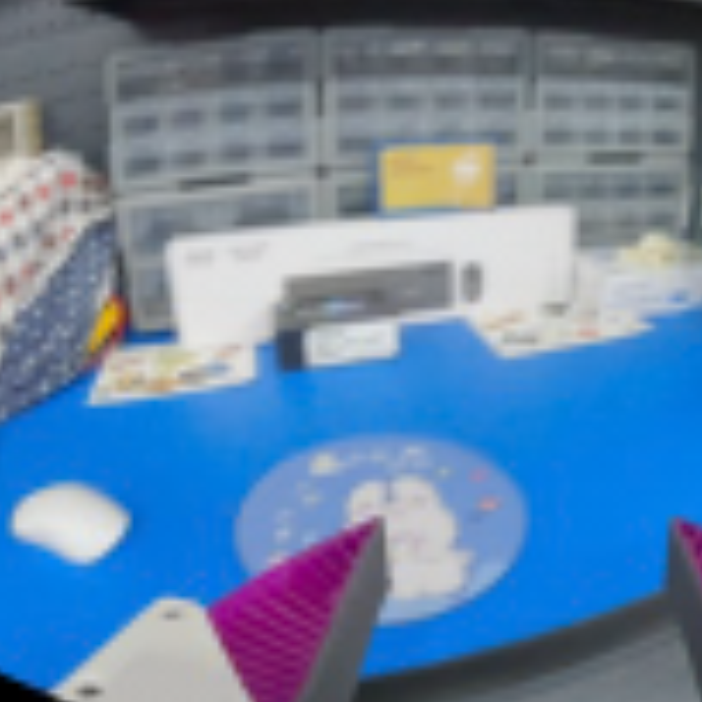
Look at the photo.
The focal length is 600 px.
<question>At which pixel can you see a blue table, and how far away, in cm? If something is missing from the image, reply "can't see it".</question>
<answer>(643, 430), 49.6 centimeters</answer>
<question>Now find how far point (209, 92) is from point (306, 306).</question>
<answer>30.0 centimeters</answer>
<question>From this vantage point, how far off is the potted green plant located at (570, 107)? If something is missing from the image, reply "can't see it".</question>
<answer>can't see it</answer>
<question>what is distance of point (664, 223) to the camera</question>
<answer>83.6 centimeters</answer>
<question>How far are point (650, 450) and the white mouse located at (72, 526) from each other? If something is missing from the image, reply "can't see it".</question>
<answer>48.1 centimeters</answer>
<question>Locate a white box with one point. If something is missing from the image, reply "can't see it".</question>
<answer>(437, 264)</answer>
